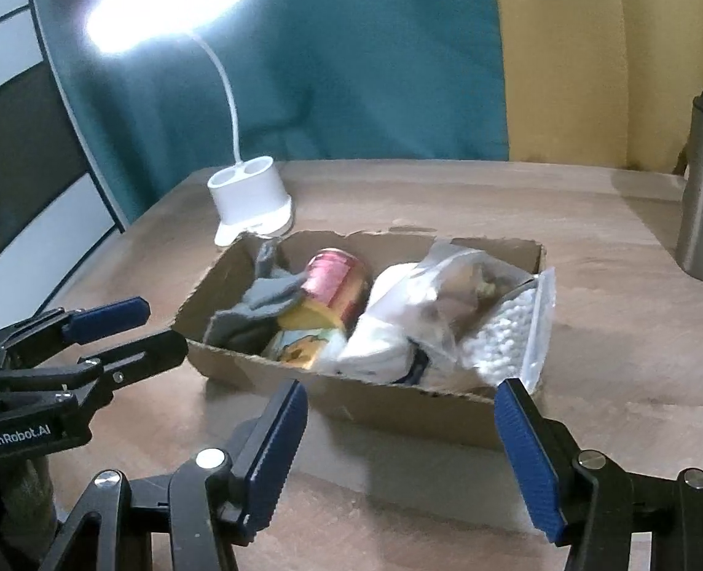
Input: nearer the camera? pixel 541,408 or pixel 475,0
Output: pixel 541,408
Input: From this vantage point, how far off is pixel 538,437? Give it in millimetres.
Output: 80
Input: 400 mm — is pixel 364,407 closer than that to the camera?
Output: yes
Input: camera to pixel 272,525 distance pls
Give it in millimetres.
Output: 201
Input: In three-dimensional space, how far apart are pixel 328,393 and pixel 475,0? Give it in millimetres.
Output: 421
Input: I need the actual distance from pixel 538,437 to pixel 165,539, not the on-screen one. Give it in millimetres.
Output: 263
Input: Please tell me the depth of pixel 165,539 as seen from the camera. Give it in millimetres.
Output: 203
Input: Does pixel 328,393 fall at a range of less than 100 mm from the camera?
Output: no
